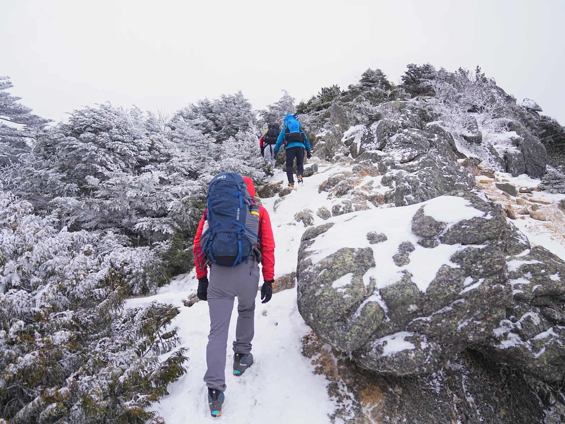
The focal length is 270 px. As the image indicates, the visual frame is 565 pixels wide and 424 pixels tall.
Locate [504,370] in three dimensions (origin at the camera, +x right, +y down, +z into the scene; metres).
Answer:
(2.83, 2.02, 3.50)

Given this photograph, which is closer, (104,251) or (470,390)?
(470,390)

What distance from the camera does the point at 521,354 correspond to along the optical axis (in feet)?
10.4

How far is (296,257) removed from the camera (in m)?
6.11

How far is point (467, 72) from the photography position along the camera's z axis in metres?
18.4

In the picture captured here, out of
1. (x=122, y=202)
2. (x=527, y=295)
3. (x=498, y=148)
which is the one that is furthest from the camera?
(x=498, y=148)

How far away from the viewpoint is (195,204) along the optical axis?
8140 mm

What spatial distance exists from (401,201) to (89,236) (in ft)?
26.2

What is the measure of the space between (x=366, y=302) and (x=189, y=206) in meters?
6.31

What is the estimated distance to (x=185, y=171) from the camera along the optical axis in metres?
9.80

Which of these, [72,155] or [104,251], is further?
[72,155]

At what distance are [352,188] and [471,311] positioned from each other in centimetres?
555

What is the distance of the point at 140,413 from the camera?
8.22ft

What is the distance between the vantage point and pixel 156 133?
11377mm

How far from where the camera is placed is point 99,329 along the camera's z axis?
3710 millimetres

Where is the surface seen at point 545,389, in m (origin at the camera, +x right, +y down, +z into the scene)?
(3.24, 2.18, 3.39)

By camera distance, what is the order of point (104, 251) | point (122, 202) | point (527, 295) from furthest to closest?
1. point (122, 202)
2. point (104, 251)
3. point (527, 295)

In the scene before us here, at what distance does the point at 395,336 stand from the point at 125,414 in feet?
9.41

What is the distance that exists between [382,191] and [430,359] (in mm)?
5945

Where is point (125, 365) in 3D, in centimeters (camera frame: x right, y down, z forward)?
(-181, 176, 304)

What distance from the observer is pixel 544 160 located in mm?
12111

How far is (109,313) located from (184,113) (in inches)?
664

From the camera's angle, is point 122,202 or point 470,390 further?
point 122,202
